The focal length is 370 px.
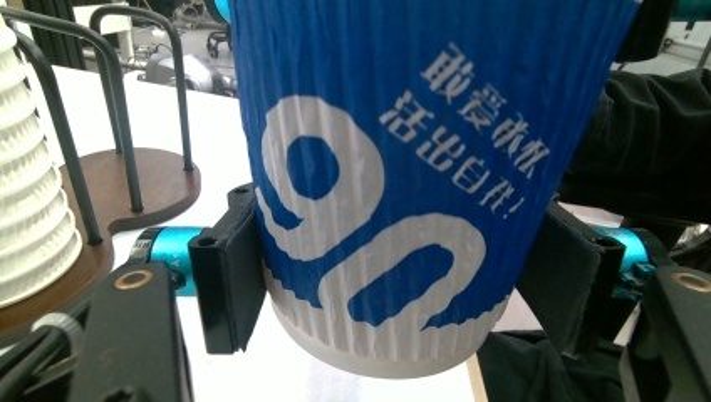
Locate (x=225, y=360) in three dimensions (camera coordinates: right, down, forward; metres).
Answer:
(-0.068, 0.084, 0.190)

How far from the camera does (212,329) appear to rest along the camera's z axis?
7.7 centimetres

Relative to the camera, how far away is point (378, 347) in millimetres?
78

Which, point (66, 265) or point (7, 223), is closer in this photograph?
point (7, 223)

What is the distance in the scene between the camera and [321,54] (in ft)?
0.168

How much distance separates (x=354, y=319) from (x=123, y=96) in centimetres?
21.2

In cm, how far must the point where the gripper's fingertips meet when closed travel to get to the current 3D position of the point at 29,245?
18.2

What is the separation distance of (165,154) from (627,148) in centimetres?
39.0

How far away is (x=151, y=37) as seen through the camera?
285.0 centimetres

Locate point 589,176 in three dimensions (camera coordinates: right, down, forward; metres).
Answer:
(0.203, -0.021, 0.315)

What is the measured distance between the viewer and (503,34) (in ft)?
0.157

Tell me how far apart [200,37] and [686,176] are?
11.825 ft

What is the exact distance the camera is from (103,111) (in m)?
0.403

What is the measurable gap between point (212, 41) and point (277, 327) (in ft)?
10.775

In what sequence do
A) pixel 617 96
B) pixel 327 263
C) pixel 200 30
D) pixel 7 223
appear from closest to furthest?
pixel 327 263 → pixel 7 223 → pixel 617 96 → pixel 200 30

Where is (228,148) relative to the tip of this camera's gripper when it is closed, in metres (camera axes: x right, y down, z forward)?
(-0.143, -0.063, 0.268)

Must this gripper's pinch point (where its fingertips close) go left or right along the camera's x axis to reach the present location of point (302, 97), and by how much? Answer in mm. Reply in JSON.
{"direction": "left", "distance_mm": 18}

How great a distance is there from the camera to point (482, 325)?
0.081 m

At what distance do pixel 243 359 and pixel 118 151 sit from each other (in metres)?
0.226

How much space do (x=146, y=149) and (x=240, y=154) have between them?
0.085 meters

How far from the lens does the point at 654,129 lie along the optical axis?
28.2 cm

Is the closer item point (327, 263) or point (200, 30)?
point (327, 263)

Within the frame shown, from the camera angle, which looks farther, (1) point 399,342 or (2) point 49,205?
(2) point 49,205

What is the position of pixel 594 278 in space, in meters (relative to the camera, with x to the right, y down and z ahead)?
(0.046, 0.015, 0.070)

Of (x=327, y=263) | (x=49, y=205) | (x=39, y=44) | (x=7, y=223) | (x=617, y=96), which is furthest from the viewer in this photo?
(x=39, y=44)

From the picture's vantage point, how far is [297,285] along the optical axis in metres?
0.077

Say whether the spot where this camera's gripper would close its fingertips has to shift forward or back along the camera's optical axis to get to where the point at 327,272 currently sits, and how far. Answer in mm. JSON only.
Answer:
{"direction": "back", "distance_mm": 42}
